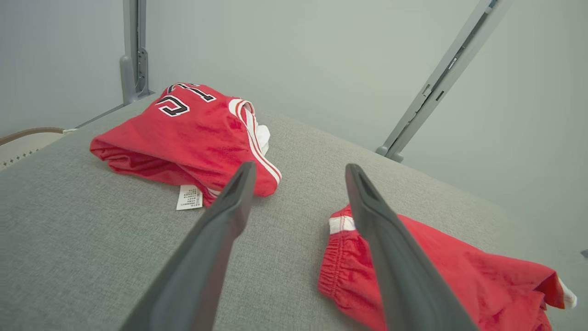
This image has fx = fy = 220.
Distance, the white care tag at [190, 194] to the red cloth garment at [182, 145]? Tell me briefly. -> Best guess: 0.055 meters.
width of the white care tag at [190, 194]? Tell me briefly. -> Maybe 0.026 meters.
